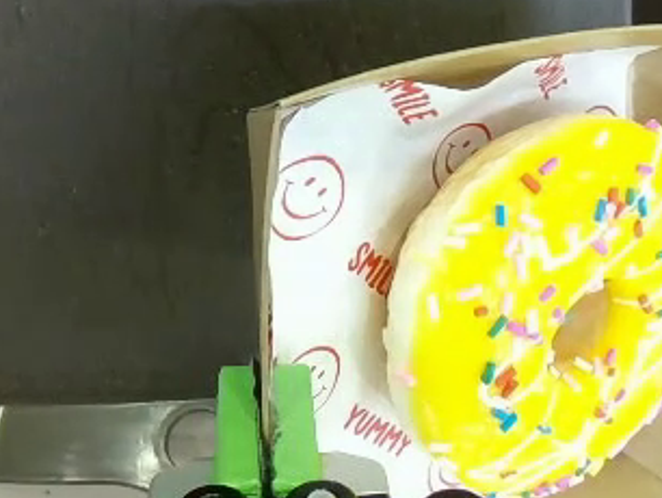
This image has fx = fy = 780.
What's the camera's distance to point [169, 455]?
Point [169, 455] sits about 27.3 cm away.
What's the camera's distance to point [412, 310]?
Point [412, 310] sits about 15.0 cm away.
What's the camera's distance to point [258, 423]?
Point [258, 423] sits about 12.8 cm away.
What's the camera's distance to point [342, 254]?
Point [342, 254] sits about 14.9 cm away.
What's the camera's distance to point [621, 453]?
Point [621, 453] sits about 22.0 cm away.
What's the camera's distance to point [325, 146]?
Point [325, 146] sits about 13.8 cm away.
